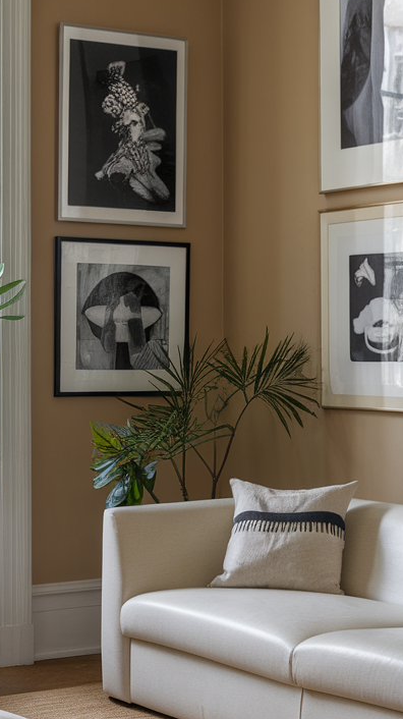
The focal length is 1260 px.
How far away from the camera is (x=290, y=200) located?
5484 millimetres

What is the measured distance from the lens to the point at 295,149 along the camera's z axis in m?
5.45

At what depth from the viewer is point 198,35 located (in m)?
5.85

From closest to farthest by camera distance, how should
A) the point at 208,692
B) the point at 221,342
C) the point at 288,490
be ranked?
the point at 208,692, the point at 288,490, the point at 221,342

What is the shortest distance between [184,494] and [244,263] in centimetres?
112

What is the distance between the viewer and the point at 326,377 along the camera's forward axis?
5219 millimetres

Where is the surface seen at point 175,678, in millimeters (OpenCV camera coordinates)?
(-87, 1077, 4278)

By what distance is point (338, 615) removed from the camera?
3935 millimetres

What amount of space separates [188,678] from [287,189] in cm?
226

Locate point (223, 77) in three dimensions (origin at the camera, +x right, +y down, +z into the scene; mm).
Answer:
(103, -1325, 5926)

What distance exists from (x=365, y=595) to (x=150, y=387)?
169 centimetres

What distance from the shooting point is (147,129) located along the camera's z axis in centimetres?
564

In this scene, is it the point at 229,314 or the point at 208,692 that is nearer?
the point at 208,692

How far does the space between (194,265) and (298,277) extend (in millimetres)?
604

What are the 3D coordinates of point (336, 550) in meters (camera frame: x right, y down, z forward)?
(0.47, 0.67, 4.40)

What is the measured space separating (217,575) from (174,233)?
1779 millimetres

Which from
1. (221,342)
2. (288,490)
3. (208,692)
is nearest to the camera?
(208,692)

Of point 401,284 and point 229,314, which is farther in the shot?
point 229,314

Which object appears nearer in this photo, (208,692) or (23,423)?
(208,692)

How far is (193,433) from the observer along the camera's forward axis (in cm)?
573

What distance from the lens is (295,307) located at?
5457mm

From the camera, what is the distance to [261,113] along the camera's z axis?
18.6ft

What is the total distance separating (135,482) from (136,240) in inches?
44.6
